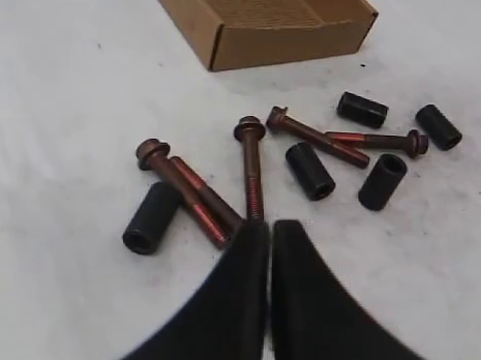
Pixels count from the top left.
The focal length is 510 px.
How far does the sleeves seen at (310, 170) lie from the point of view of this shot?
Answer:
11.7 inches.
How far does the bolts seen at (251, 168) lie from the point of view of this shot?
Answer:
11.5 inches.
How far does the cardboard box seen at (284, 45) lie from the point of view of this shot?
Answer:
15.2 inches.
How far does the white cloth seen at (37, 50) lie from the point of view of this shot?
Answer:
12.9 inches.
How far from the bolts seen at (251, 168) is the cardboard box seen at (284, 45)?
Answer:
5.0 inches
Not the length, the width: how wide is the sleeves seen at (310, 170)?
Answer:
About 0.7 inches across.
